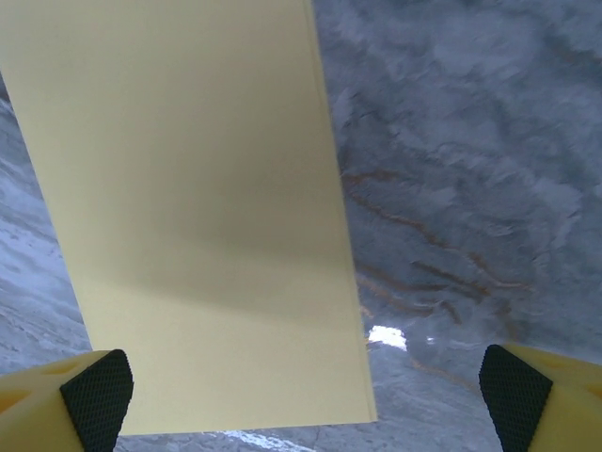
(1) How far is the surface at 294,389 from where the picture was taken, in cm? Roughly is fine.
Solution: 12 centimetres
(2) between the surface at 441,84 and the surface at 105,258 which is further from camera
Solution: the surface at 105,258
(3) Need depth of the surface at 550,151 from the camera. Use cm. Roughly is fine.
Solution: 9 centimetres
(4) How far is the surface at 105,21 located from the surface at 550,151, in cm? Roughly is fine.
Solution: 12 centimetres
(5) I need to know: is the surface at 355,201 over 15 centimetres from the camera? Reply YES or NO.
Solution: NO
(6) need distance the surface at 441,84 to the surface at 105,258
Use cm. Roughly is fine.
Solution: 12 centimetres
